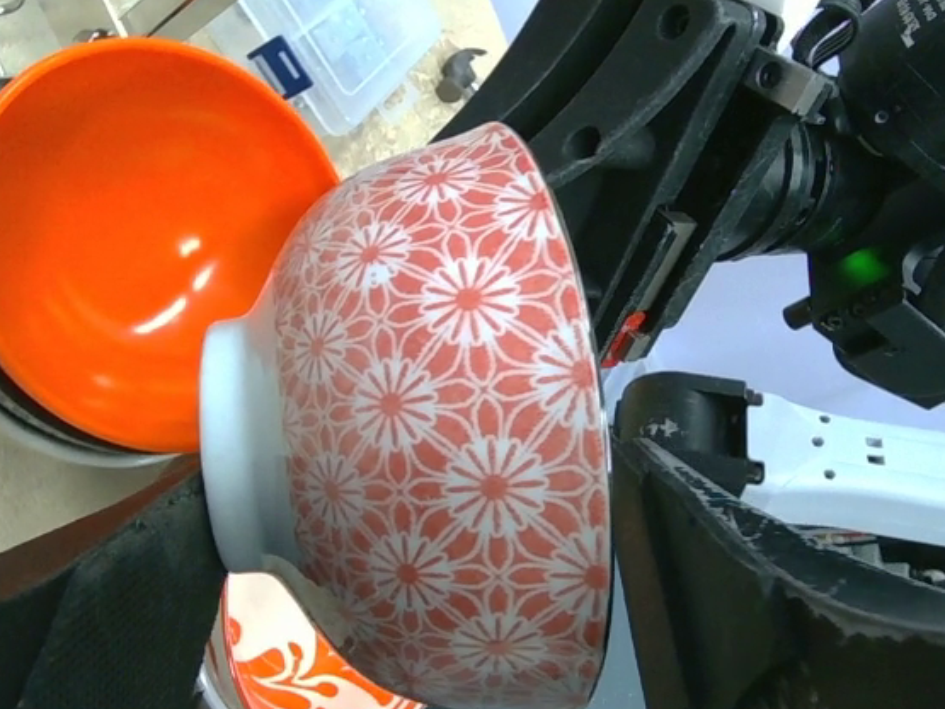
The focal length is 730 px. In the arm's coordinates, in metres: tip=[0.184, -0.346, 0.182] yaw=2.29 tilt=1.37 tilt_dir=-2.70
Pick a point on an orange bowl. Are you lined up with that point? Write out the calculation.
Orange bowl: pixel (142, 176)
Going straight down, the gripper lands at: (27, 527)
Offset right in the image ≈ -0.024 m, after correcting for the viewing angle (in raw pixels, the point is right of the landing spot)
Offset up in the image ≈ 0.094 m
Image right, in the arm's axes = (cos(yaw), sin(yaw)) = (cos(2.29), sin(2.29)) = (-0.659, 0.752)
Image up, in the arm's axes = (-sin(yaw), cos(yaw)) = (-0.752, -0.659)
Move = offset right × image right + offset up × image up = -0.024 × (-0.659, 0.752) + 0.094 × (-0.752, -0.659) = (-0.055, -0.080) m
New position = tip + move = (0.184, -0.346) + (-0.055, -0.080) = (0.129, -0.426) m
Distance to move = √((-0.055)² + (-0.080)²) = 0.097 m
Lined up (within 0.02 m)? 0.097 ≥ 0.02, so no
